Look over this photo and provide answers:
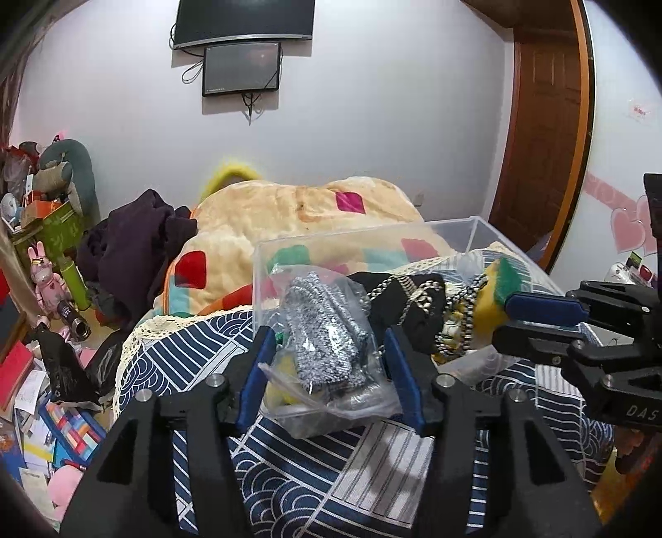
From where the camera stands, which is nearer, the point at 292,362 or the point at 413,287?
the point at 292,362

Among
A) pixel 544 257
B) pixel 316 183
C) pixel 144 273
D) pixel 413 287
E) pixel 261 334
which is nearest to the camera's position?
pixel 261 334

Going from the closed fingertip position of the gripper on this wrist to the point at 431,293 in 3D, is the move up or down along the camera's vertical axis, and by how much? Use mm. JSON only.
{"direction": "up", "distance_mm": 21}

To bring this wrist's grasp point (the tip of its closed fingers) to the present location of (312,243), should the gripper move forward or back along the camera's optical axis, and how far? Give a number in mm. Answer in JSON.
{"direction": "forward", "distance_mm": 111}

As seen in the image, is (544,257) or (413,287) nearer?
(413,287)

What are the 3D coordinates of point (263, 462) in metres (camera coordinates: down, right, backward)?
(0.139, -0.048, -0.137)

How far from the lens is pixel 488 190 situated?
6.618 ft

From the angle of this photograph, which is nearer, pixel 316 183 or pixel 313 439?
pixel 313 439

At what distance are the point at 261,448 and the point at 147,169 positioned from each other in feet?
5.01

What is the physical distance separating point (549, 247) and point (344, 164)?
1.32 meters

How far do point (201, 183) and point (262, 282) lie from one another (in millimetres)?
1360

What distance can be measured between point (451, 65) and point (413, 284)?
6.563ft

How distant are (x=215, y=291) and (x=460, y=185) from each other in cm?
206.3

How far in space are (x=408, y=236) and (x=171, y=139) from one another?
140.4 centimetres

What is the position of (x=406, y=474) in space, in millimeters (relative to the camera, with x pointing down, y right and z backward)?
(145, 53, -129)

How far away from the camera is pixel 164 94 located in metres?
0.89

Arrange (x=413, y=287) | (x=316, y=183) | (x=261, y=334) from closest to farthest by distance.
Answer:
(x=261, y=334)
(x=413, y=287)
(x=316, y=183)

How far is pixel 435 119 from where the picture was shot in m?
1.47

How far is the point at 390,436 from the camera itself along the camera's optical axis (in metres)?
0.15

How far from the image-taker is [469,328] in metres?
0.15

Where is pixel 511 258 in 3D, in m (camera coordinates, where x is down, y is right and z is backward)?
(-0.010, 0.190, -0.220)

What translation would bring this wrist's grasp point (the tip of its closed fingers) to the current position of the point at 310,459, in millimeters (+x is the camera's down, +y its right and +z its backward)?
(101, -14, -11)

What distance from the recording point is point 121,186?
105.1cm

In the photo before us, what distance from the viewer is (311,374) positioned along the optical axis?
106 millimetres

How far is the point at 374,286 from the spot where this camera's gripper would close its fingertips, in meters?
0.06

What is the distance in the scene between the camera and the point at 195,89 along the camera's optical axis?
95.2cm

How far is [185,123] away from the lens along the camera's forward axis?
1040 mm
